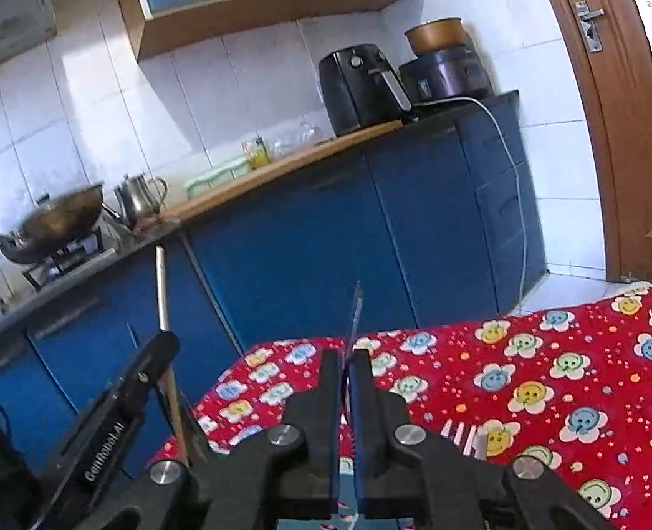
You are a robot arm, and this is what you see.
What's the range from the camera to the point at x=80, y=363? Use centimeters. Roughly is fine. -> Relative to the camera, the point at x=80, y=363 sits at a depth of 61 centimeters.
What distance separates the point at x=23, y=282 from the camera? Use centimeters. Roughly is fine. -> In camera coordinates, the point at x=23, y=282 has a depth of 90 centimeters.
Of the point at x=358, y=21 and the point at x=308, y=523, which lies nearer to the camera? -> In the comparison between the point at x=358, y=21 and the point at x=308, y=523, the closer to the camera is the point at x=308, y=523.
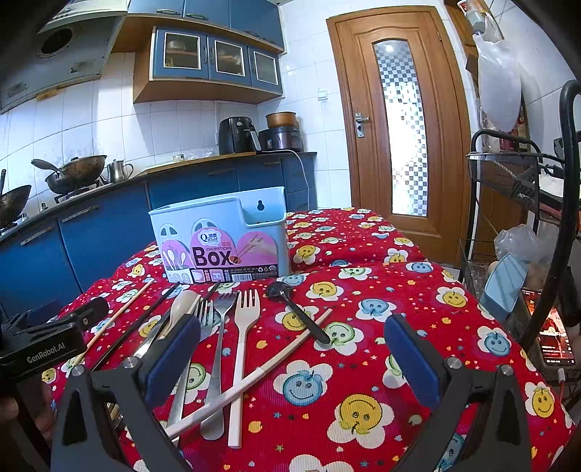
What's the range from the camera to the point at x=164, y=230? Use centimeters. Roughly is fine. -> Relative to the camera, the point at x=164, y=230 sits at a depth of 27 centimeters.
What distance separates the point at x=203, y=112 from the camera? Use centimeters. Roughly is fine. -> In camera coordinates, the point at x=203, y=112 has a depth of 128 centimeters.
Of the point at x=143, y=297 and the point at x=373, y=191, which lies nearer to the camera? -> In the comparison between the point at x=143, y=297 and the point at x=373, y=191, the closer to the camera is the point at x=143, y=297.
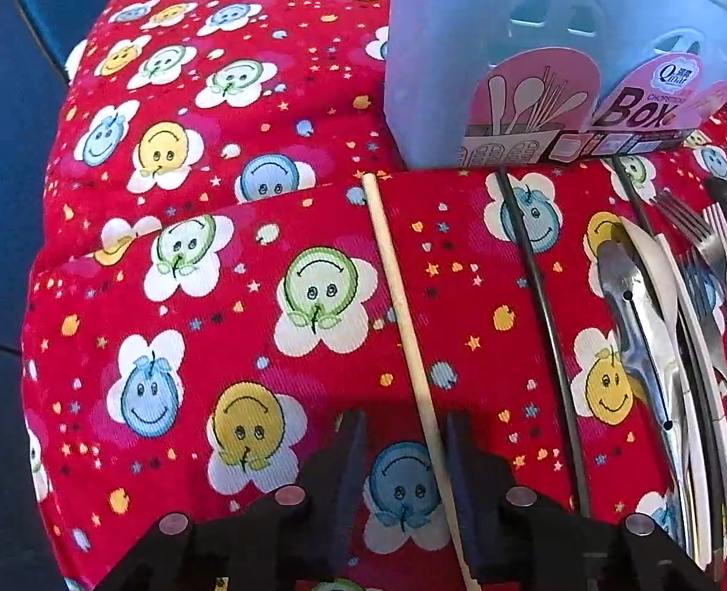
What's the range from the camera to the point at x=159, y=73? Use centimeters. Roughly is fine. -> Relative to the camera, the point at x=159, y=73 sits at a depth of 17 centimeters.
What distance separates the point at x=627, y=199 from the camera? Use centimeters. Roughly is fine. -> In camera coordinates, the point at x=627, y=199 has a depth of 15 centimeters.
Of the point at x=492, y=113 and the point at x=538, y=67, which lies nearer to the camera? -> In the comparison between the point at x=492, y=113 and the point at x=538, y=67, the closer to the camera is the point at x=538, y=67.
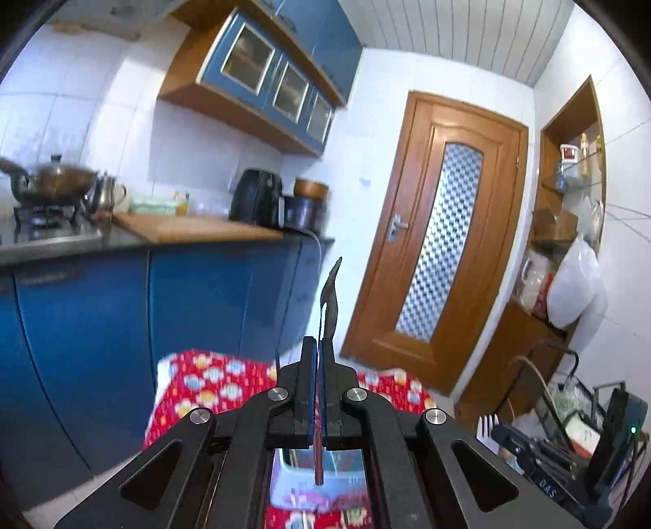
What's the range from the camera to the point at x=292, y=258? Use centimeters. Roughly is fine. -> Relative to the camera, the point at x=292, y=258 sits at a depth of 127 centimeters.
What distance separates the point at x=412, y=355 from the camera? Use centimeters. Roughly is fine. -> In camera coordinates, the point at x=412, y=355 has a depth of 156 centimeters.
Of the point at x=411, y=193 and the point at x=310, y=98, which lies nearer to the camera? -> In the comparison between the point at x=411, y=193 and the point at x=310, y=98, the closer to the camera is the point at x=310, y=98.
